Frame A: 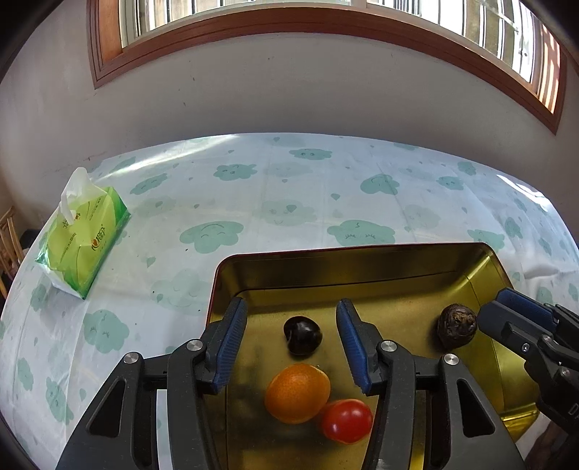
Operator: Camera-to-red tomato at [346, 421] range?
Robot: Approximately 0.093 m.
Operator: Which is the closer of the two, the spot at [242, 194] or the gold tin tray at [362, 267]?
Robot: The gold tin tray at [362, 267].
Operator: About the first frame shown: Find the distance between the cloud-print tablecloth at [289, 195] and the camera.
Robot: Approximately 0.262 m.
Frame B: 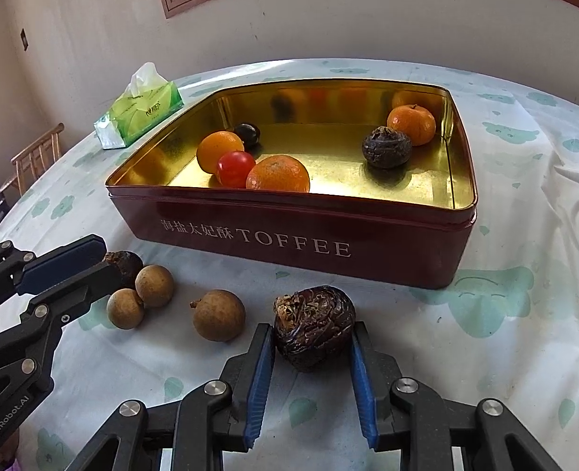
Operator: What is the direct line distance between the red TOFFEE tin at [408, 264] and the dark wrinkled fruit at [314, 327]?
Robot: Approximately 0.055 m.
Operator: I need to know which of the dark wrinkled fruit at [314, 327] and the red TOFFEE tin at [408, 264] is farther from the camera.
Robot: The red TOFFEE tin.
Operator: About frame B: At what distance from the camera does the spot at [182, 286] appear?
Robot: Approximately 0.164 m.
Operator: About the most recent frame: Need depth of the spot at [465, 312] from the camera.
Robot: Approximately 0.117 m.
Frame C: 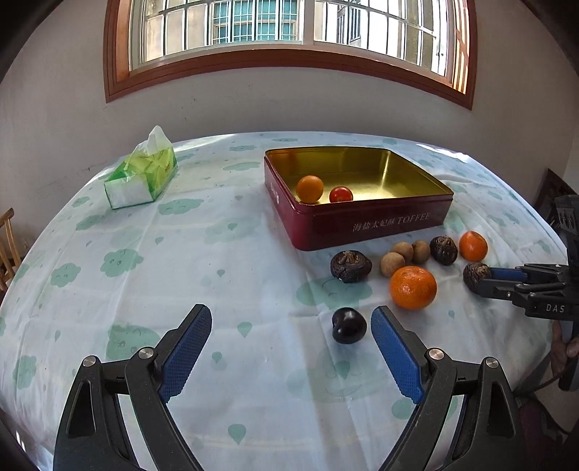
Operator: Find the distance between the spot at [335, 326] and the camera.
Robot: Approximately 0.143 m.
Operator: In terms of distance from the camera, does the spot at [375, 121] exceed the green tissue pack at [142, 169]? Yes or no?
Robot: Yes.
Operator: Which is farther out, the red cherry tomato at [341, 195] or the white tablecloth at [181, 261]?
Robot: The red cherry tomato.
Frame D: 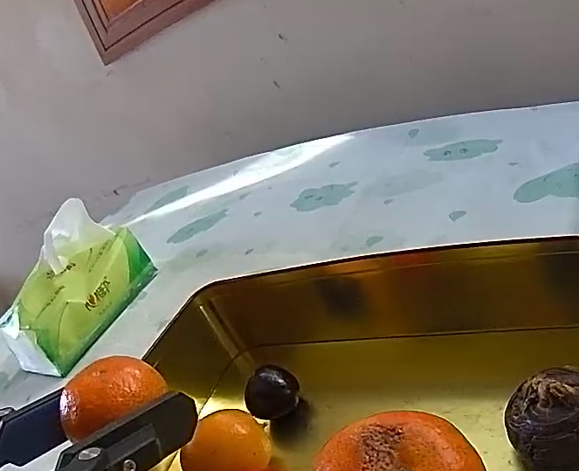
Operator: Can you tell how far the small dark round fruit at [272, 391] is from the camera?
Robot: Approximately 0.240 m.
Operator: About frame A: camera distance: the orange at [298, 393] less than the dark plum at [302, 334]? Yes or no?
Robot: Yes.
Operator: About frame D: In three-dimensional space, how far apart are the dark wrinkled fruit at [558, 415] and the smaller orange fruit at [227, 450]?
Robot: Approximately 0.129 m.
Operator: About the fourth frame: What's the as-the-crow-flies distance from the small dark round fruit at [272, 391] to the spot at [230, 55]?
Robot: Approximately 0.637 m.
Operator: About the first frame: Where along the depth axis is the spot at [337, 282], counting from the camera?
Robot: Approximately 0.173 m.
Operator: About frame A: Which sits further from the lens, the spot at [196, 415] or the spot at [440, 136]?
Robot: The spot at [440, 136].
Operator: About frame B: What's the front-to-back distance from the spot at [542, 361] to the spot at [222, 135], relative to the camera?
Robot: Approximately 0.142 m.
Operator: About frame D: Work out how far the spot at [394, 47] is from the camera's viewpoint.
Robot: Approximately 0.631 m.
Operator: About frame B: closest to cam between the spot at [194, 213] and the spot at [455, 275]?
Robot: The spot at [455, 275].
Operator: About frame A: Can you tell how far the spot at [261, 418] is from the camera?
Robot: Approximately 0.114 m.
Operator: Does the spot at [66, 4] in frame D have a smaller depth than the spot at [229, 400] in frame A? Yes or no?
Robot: No.
